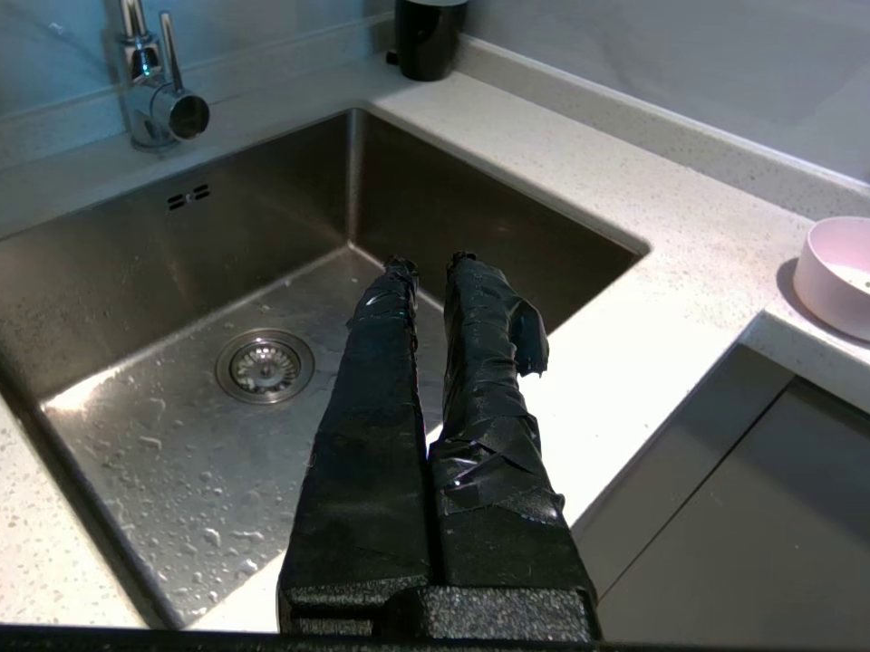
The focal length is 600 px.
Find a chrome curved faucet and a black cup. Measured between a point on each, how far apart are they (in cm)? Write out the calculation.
Chrome curved faucet: at (157, 90), depth ≈ 54.7 cm
Black cup: at (428, 35), depth ≈ 71.8 cm
Difference across the image ≈ 30.3 cm
Depth difference = 71.8 − 54.7 = 17.1 cm
Distance = √(difference across the image² + depth difference²) = √(30.3² + 17.1²) = 34.8 cm
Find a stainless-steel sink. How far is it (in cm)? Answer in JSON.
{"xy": [72, 300], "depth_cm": 58.9}
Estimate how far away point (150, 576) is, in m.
0.504
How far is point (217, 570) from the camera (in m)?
0.511
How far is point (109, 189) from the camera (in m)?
0.569
